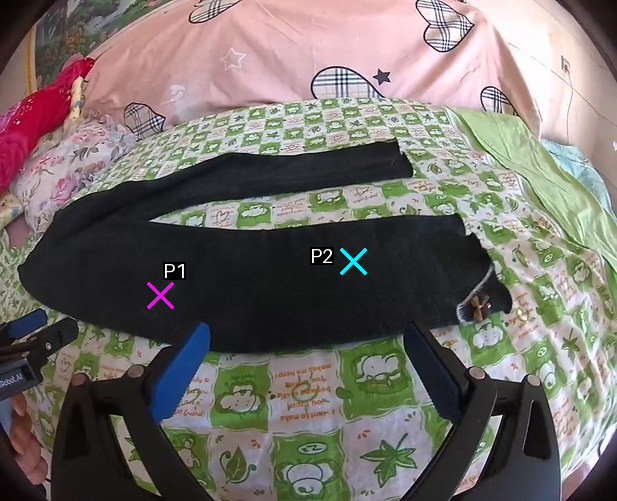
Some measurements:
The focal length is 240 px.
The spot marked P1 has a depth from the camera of 17cm.
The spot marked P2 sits 17cm from the camera.
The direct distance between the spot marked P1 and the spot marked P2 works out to 16cm.
